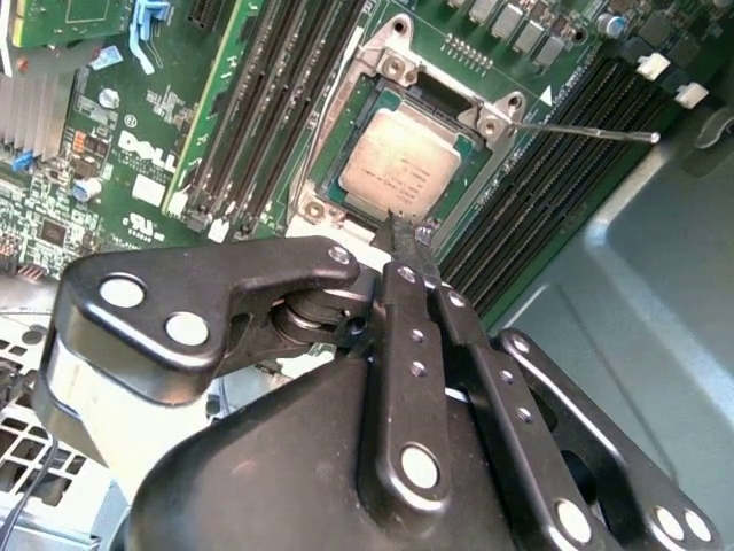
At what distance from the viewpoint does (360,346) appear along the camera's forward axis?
10.2 centimetres

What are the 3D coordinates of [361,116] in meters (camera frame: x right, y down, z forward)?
(-0.002, -0.065, 0.189)

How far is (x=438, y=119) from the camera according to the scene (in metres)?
0.188

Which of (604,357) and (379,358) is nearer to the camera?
(379,358)

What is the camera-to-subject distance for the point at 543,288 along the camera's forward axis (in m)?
0.225

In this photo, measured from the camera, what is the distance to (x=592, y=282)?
0.195m

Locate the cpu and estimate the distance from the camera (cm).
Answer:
(398,161), 19.3 cm

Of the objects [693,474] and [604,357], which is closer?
[693,474]

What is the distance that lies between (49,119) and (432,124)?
0.158 metres

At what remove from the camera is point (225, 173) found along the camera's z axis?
0.660 feet

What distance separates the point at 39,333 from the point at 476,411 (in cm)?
29.1

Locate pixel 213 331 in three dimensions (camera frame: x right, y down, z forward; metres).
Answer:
(-0.024, 0.009, 0.070)

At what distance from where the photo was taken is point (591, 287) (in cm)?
19.5

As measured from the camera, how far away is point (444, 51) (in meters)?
0.178

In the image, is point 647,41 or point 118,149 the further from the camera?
point 118,149

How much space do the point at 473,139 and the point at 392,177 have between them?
0.122 feet

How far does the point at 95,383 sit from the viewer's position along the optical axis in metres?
0.068

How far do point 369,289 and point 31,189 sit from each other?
19.1 centimetres
